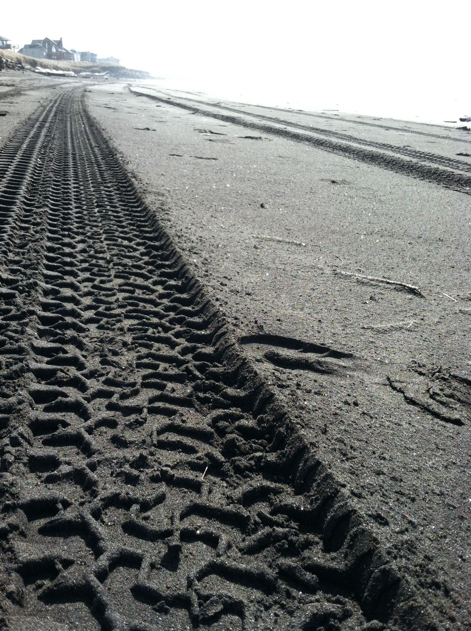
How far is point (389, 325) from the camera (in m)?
3.217
